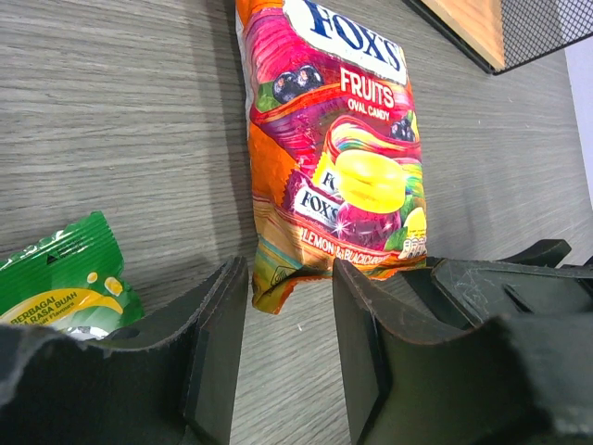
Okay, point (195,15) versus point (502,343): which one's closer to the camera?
point (502,343)
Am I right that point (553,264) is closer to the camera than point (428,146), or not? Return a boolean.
True
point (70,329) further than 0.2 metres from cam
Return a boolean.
False
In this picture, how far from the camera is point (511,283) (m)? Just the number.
0.182
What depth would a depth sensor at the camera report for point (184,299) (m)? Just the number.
0.099
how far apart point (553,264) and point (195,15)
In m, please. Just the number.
0.262
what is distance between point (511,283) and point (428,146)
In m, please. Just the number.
0.133
